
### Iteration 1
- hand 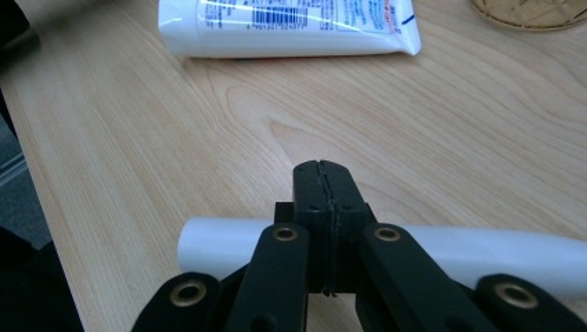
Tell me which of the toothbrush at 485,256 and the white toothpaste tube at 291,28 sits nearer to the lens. toothbrush
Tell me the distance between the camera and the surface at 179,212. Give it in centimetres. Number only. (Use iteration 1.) 15.1

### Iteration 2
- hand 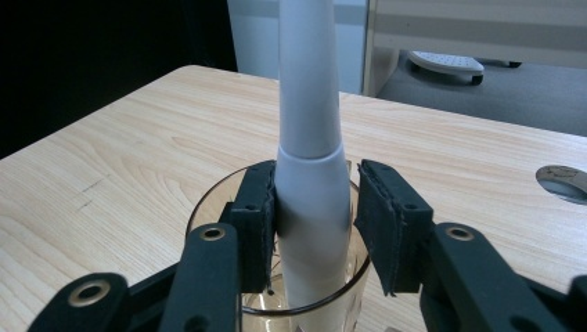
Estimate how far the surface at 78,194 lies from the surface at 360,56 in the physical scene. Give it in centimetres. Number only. 120.7
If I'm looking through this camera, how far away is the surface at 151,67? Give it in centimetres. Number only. 137.2

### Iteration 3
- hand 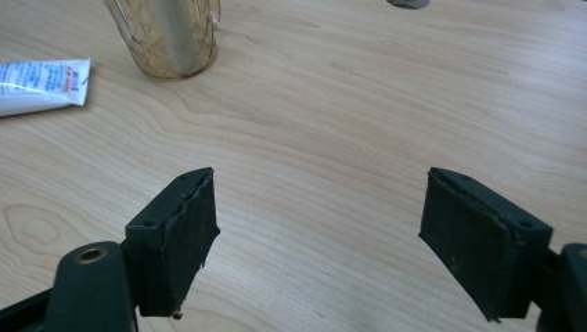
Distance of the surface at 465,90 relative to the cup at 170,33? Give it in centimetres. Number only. 23.7
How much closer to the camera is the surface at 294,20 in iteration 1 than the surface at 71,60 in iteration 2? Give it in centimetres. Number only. 92.1
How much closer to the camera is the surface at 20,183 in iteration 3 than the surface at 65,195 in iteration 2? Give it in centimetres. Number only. 10.4
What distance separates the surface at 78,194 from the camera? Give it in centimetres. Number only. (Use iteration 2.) 29.6
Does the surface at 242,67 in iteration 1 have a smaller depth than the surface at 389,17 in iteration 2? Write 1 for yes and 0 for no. 1
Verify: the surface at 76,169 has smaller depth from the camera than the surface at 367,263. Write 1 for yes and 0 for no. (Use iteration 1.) 0
